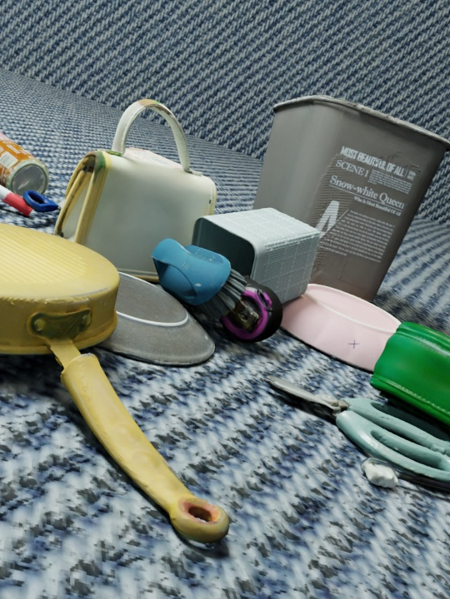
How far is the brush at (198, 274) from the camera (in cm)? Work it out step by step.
Edge pixels: (154, 247), (238, 302)
Real size parallel to the image plane ≈ 9.5 cm
Size in pixels = √((238 − 154)² + (302 − 247)²) = 100 px
Focal length ≈ 760 px
Depth = focal length × real size / size in pixels = 760 × 9.5 / 100 = 72.2 cm
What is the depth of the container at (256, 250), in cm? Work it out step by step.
Edge pixels: (197, 220), (305, 291)
Real size parallel to the image plane ≈ 13.8 cm
Size in pixels = √((305 − 197)² + (291 − 220)²) = 129 px
Depth = focal length × real size / size in pixels = 760 × 13.8 / 129 = 81.3 cm
